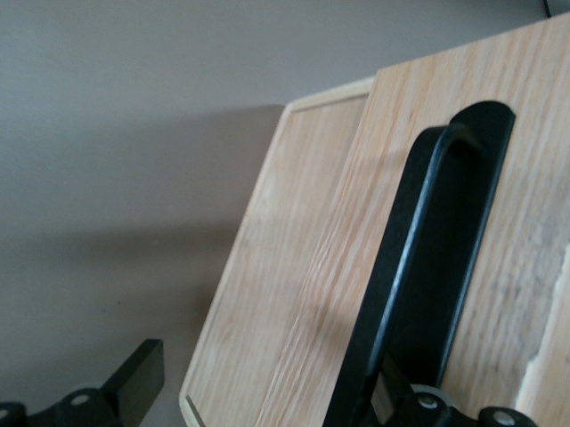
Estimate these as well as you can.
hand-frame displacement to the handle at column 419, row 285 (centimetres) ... right 6.7, up 2.7 and back 1.6
